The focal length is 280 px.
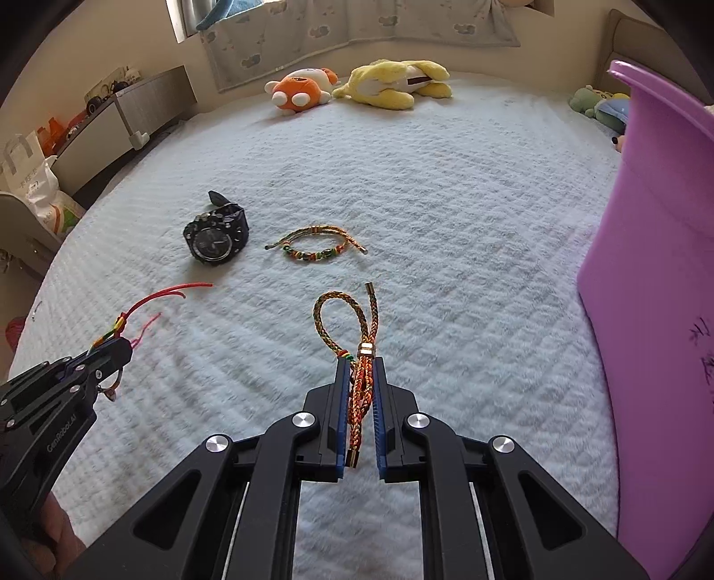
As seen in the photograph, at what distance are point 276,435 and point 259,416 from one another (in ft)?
0.310

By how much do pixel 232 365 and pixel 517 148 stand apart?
0.458 m

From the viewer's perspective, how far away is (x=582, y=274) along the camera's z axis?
0.556 ft

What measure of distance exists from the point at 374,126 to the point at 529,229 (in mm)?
307

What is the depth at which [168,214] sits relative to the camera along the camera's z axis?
31.4cm

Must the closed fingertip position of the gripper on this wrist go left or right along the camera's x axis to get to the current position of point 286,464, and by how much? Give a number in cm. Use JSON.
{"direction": "left", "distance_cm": 2.0}

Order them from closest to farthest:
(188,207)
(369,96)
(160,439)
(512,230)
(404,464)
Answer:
(404,464) < (160,439) < (512,230) < (188,207) < (369,96)

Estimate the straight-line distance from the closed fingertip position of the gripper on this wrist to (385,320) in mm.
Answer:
62

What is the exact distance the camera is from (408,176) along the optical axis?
280 mm

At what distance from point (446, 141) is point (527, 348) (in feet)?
1.037

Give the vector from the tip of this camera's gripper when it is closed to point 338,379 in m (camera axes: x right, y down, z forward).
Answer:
(-0.009, -0.007, -0.026)

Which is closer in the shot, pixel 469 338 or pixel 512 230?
pixel 469 338

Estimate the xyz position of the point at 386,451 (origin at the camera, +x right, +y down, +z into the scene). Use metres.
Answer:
(0.008, 0.043, 0.072)

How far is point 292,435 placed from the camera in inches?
2.83

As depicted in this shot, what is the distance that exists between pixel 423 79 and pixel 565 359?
0.626m

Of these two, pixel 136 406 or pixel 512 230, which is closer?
pixel 136 406

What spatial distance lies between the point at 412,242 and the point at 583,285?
0.153 meters

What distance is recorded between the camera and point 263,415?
0.153 meters

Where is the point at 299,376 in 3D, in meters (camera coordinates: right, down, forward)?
(-0.037, 0.045, 0.166)

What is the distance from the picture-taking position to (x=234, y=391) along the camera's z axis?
163 millimetres

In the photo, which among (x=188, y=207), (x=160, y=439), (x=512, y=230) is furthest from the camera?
(x=188, y=207)

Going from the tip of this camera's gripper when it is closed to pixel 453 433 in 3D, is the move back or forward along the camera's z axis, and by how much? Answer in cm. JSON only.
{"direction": "back", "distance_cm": 5.7}

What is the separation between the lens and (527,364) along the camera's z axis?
0.497 feet

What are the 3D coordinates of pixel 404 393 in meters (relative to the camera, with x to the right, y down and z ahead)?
(0.017, 0.033, 0.096)

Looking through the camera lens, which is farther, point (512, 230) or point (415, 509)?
point (512, 230)

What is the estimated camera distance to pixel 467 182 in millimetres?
269

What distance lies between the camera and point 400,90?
1.451ft
